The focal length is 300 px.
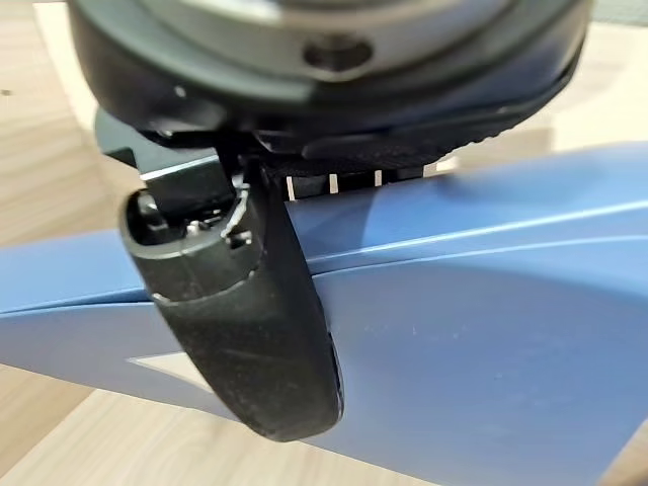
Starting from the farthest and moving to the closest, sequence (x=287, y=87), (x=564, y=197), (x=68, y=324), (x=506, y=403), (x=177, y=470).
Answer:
(x=177, y=470) → (x=506, y=403) → (x=68, y=324) → (x=564, y=197) → (x=287, y=87)

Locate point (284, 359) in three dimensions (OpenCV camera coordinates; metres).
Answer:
(-0.009, 0.024, 0.069)

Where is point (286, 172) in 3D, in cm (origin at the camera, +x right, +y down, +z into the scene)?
(-0.9, -2.0, 7.6)

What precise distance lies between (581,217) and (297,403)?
8.2 centimetres

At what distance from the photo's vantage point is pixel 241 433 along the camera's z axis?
0.289m

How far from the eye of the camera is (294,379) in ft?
0.238

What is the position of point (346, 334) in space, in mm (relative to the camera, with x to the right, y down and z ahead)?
(8, 26, 98)

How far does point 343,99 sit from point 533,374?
0.379 feet

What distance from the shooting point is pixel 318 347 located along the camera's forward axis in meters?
0.074

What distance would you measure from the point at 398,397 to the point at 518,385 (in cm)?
4.5

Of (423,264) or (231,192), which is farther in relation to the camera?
(423,264)

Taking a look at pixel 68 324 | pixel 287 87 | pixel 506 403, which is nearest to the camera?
pixel 287 87

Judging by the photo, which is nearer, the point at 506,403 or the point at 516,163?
the point at 516,163

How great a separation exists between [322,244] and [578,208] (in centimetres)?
6.2

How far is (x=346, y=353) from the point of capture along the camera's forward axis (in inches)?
4.16

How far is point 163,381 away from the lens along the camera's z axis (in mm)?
123

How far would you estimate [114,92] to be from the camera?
4.9cm

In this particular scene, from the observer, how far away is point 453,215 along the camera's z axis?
80mm

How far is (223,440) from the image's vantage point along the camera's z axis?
28.4 centimetres

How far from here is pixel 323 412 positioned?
0.082m

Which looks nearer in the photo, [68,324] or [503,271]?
[503,271]

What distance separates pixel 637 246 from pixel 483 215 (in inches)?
1.38

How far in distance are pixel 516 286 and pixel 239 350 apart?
0.234 feet
